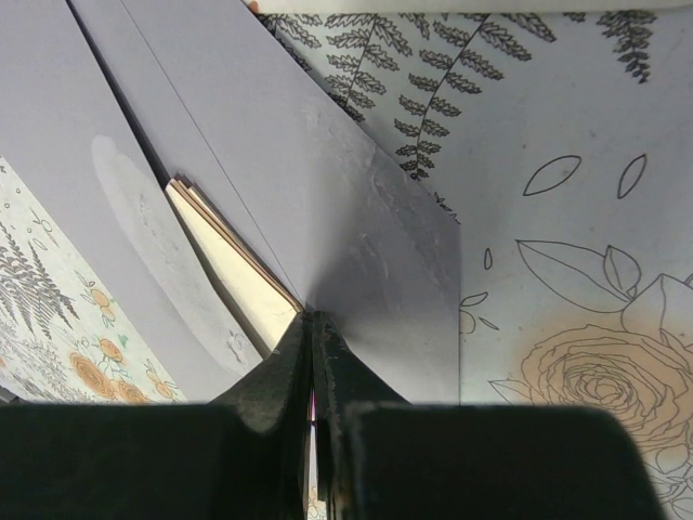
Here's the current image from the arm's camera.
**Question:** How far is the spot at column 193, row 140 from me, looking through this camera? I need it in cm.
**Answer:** 13.4

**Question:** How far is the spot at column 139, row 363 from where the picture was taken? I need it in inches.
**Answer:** 9.5

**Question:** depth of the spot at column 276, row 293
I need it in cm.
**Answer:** 15.2

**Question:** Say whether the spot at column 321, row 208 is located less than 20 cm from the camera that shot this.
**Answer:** yes

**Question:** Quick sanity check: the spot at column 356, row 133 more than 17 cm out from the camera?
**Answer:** no

